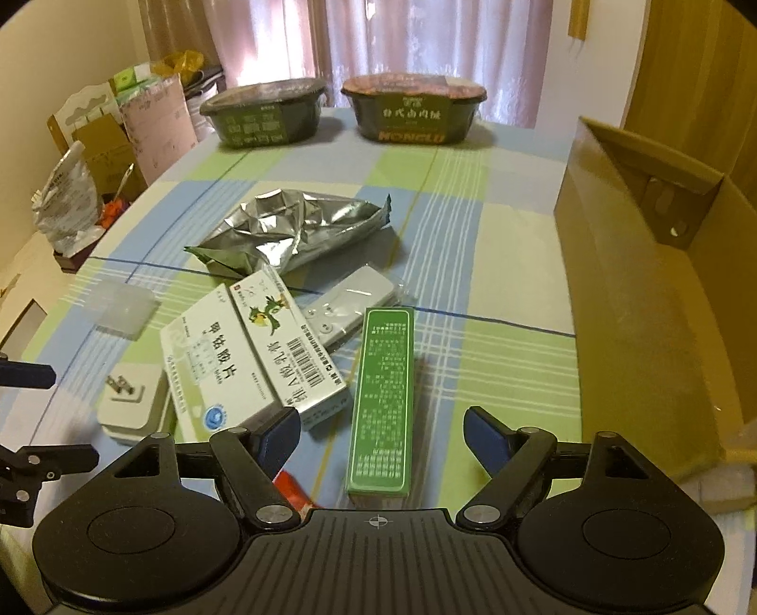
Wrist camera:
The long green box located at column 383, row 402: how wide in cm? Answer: Around 3.0 centimetres, I'd say.
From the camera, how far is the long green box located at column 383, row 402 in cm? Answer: Depth: 17.9 centimetres.
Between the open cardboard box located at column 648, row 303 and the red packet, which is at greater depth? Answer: the red packet
